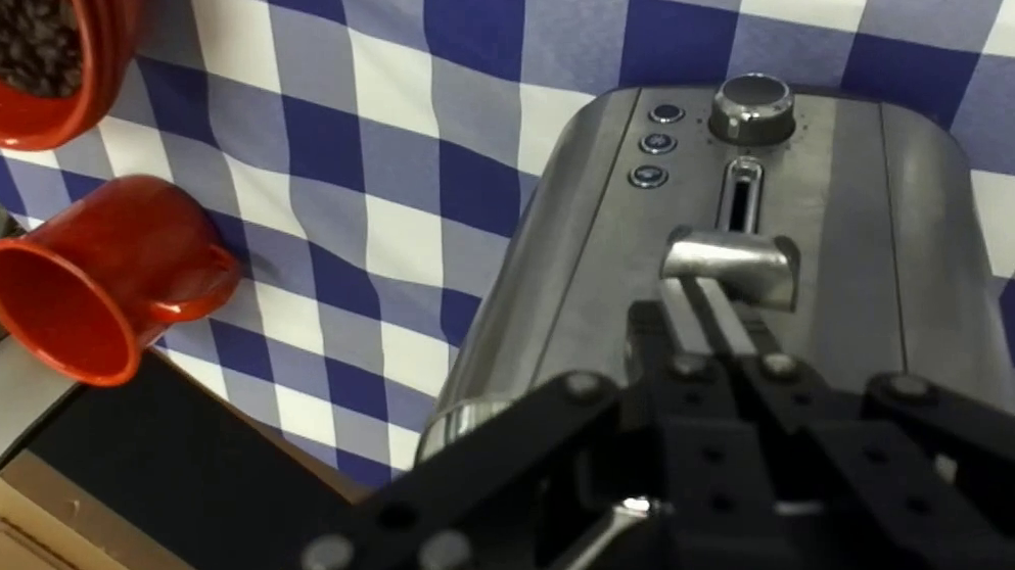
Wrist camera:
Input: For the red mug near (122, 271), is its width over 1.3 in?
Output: yes
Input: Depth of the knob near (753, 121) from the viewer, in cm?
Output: 23.8 cm.
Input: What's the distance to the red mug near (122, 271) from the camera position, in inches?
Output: That's 14.4 in.
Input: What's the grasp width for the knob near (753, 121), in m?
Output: That'd be about 0.025 m.
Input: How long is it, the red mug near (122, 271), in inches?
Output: Estimated 4.5 in.
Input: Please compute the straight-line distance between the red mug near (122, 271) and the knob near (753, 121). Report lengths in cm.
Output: They're about 30.6 cm apart.
